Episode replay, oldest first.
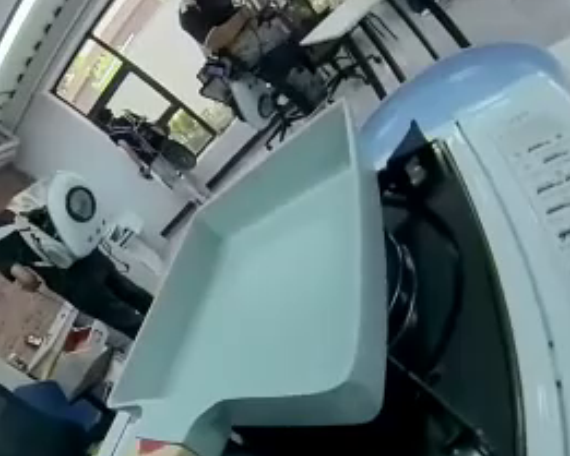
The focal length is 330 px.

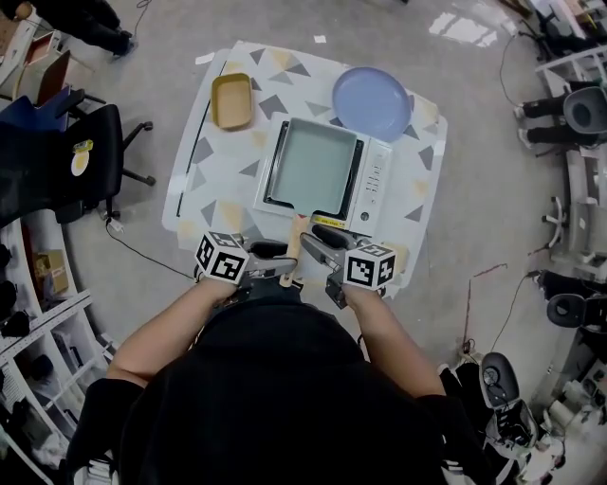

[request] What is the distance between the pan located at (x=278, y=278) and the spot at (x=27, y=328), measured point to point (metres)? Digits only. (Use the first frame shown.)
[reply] 3.2
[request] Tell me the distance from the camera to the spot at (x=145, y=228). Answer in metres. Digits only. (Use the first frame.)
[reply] 4.5
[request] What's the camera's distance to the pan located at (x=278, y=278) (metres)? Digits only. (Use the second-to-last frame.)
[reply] 0.2
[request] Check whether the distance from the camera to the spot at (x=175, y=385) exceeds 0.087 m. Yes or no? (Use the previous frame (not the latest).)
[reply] Yes
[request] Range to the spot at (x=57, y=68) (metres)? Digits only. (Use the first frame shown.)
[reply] 3.7
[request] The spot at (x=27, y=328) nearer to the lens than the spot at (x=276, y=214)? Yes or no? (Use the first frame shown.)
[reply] No
